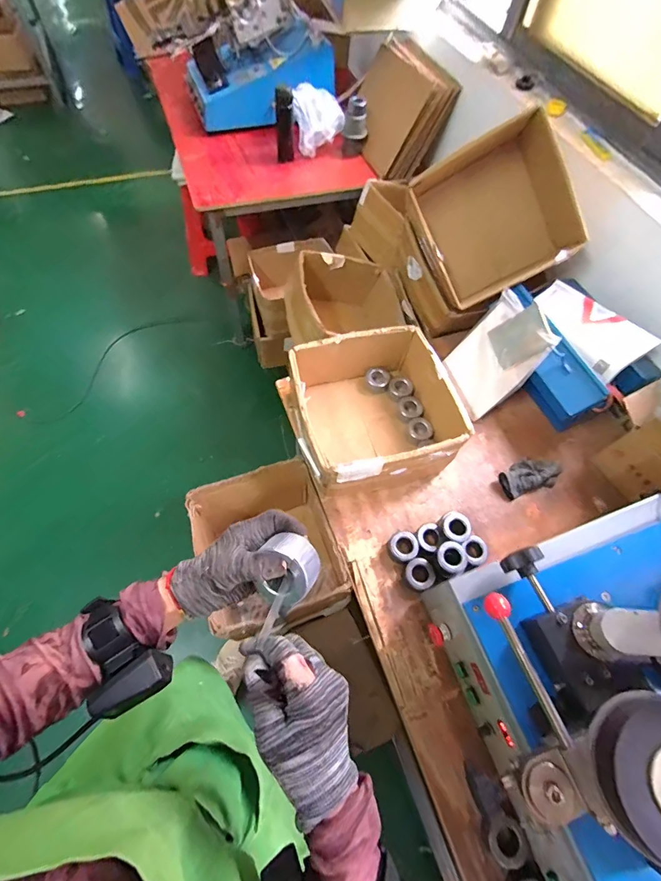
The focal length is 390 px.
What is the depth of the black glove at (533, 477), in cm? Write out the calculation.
Opposite edges: (500, 487), (560, 466)
Physical size ~ 15.4 cm
Size in the image = sqrt((560 - 500)**2 + (487 - 466)**2) = 64 px
Depth = focal length * physical size / size in the image = 390 * 15.4 / 64 = 93.8 cm
